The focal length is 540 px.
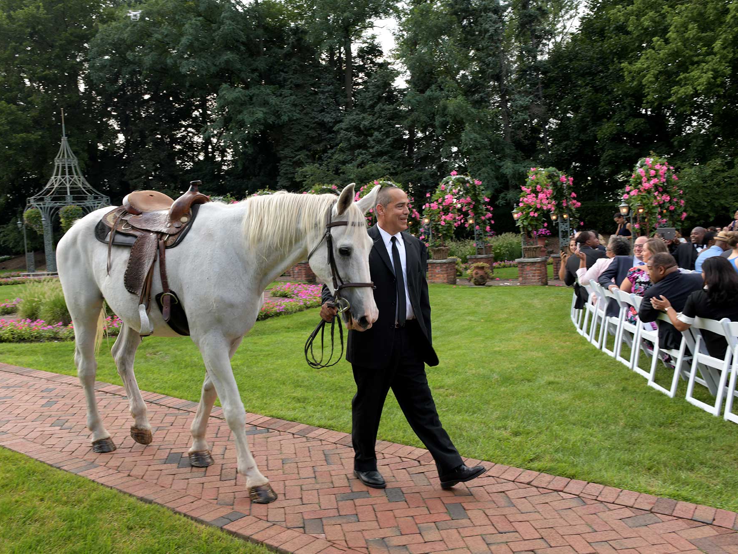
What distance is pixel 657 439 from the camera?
4.39 m

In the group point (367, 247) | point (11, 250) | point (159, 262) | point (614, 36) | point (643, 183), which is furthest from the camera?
point (11, 250)

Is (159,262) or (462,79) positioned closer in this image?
(159,262)

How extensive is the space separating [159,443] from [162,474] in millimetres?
695

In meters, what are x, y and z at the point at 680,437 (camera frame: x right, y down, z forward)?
(2.53, 1.30, 4.40)

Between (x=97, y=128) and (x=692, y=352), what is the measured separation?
128 feet

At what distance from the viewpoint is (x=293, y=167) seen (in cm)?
3242

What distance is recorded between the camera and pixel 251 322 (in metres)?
3.89

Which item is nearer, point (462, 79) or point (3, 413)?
point (3, 413)

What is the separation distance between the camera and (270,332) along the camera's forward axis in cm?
997

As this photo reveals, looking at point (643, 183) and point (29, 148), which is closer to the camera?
point (643, 183)

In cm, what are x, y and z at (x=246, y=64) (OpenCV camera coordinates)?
(-763, -1322, 3334)

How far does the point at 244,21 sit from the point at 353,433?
34.3 meters

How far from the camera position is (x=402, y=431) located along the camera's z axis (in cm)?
479

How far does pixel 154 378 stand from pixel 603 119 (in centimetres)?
3016

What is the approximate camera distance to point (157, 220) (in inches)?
170

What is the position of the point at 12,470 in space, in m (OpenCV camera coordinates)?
(-2.74, 1.49, 4.09)

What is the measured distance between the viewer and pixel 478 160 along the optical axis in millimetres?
29546

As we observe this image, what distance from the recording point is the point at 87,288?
4734 millimetres

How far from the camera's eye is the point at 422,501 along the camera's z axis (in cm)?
360

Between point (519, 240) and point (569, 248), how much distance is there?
13.9 meters

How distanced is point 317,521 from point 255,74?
33.4 m

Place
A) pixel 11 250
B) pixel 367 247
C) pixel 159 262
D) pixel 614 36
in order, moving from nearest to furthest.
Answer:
pixel 367 247
pixel 159 262
pixel 614 36
pixel 11 250
